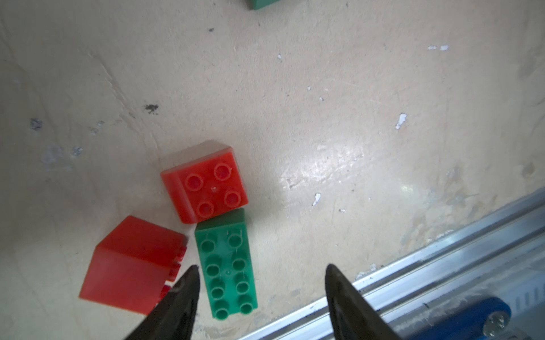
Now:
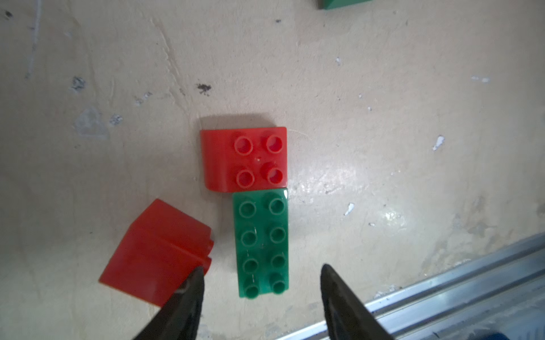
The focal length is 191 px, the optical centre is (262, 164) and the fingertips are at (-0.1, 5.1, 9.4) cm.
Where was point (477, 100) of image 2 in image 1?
[438, 70]
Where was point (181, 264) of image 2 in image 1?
[155, 277]
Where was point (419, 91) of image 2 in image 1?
[372, 72]
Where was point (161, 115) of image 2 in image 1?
[116, 140]
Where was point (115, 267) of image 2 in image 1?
[90, 285]
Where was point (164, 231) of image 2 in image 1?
[132, 247]
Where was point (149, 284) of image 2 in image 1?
[126, 295]
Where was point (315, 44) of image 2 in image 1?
[254, 45]
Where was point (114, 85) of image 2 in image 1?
[69, 120]
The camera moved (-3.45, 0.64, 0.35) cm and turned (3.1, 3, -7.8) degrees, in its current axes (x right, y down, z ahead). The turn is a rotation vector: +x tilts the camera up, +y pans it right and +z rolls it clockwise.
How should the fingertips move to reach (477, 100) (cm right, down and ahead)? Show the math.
Match in image 1: (438, 70)
Lens distortion: small
Corrected for the turn = (438, 70) rotated by (-3.1, -3, 7.8) degrees = (427, 109)
Disparity in x = 427 − 477 = -50 px
Pixels from centre = 427 − 262 = 165 px
Depth = (focal length × move right − pixels from centre × move ahead) / disparity = (191 × (-3.45) − 165 × 0.35) / (-50) = (-658.95 − 57.75) / (-50) = -716.7 / (-50) = 14.3 cm
Right of the camera ≈ 16.3 cm
Down from the camera ≈ -4.4 cm
Offset = (right, down, depth) − fingertips = (16.3, -4.4, 14.3) − (-0.1, 5.1, 9.4) = (16.4, -9.5, 4.9) cm
Would closing now pinch that exact spot? no
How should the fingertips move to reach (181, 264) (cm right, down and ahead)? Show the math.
Match in image 1: (155, 277)
Lens distortion: small
Corrected for the turn = (155, 277) rotated by (-3.1, -3, 7.8) degrees = (121, 278)
Disparity in x = 121 − 181 = -60 px
Pixels from centre = 121 − 262 = -141 px
Depth = (focal length × move right − pixels from centre × move ahead) / disparity = (191 × (-3.45) − (-141) × 0.35) / (-60) = (-658.95 − (-49.35)) / (-60) = -609.6 / (-60) = 10.2 cm
Right of the camera ≈ -4.3 cm
Down from the camera ≈ 5.0 cm
Offset = (right, down, depth) − fingertips = (-4.3, 5.0, 10.2) − (-0.1, 5.1, 9.4) = (-4.2, -0.1, 0.8) cm
Would closing now pinch that exact spot? maybe
